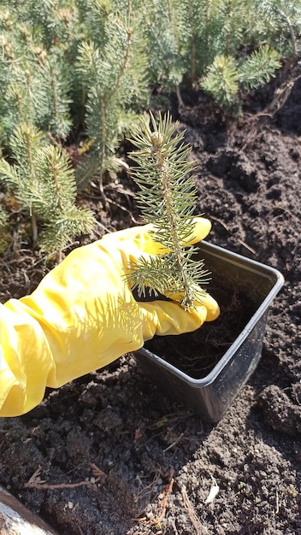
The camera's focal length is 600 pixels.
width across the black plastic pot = 0.101 metres
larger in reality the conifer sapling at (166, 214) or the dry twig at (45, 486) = The conifer sapling
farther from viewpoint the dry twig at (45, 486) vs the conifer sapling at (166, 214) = The dry twig
